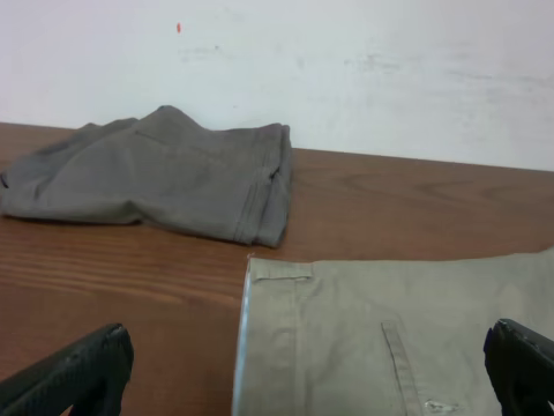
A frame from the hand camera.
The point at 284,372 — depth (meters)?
About 0.267 m.

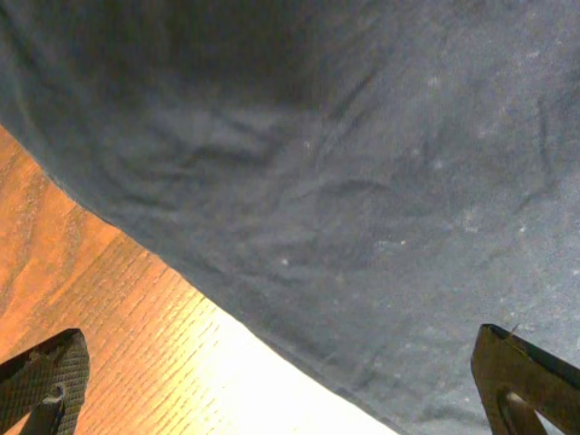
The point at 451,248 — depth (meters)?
About 0.193 m.

